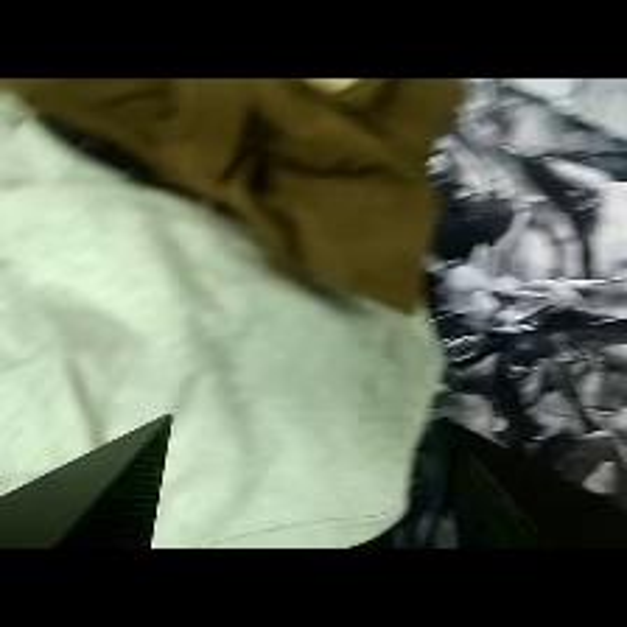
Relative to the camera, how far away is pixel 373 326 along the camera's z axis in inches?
14.03

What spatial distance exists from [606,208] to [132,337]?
25.9 centimetres

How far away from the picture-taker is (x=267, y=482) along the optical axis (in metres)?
0.360

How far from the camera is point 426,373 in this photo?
360 mm

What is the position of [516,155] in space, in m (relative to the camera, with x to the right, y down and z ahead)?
(0.116, -0.089, 0.350)

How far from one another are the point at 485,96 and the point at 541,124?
32mm

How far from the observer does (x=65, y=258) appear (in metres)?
0.373

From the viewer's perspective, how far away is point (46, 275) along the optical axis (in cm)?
37.6

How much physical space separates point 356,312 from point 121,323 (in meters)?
0.127

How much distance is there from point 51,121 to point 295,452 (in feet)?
0.738

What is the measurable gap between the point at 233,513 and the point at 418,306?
0.148 meters

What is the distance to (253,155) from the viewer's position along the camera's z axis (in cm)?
35.0

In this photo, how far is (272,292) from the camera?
0.358 metres

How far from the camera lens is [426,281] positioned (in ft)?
1.179

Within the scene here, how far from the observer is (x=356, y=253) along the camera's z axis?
34.3cm

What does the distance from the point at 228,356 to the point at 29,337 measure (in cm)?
11.5

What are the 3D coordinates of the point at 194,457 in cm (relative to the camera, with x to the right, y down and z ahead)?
(-5.3, 7.1, 36.0)

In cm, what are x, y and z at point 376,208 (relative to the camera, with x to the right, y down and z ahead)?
(4.3, -6.0, 34.7)
